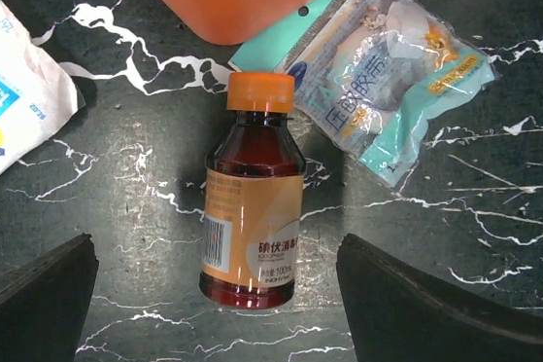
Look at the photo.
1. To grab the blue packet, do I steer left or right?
right
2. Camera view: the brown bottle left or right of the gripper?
right
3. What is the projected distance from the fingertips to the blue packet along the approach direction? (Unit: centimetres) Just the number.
8.0
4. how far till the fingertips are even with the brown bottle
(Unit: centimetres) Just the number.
3.5
